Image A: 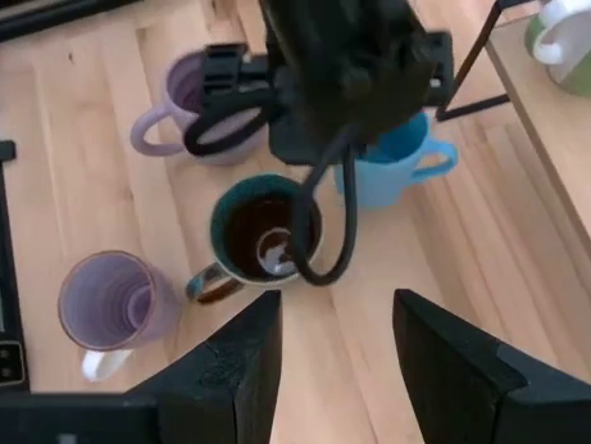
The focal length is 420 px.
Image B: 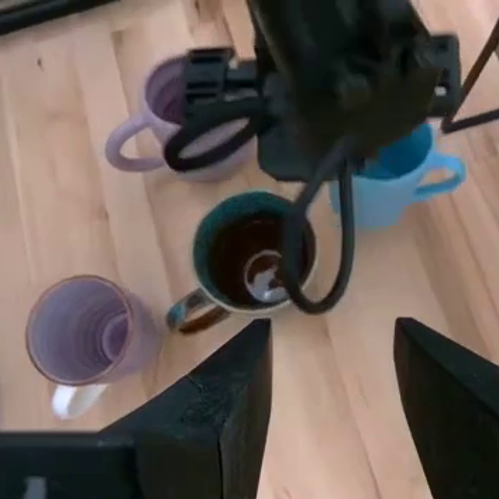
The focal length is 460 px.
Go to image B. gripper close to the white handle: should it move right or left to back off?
Right.
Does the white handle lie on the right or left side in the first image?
Left.
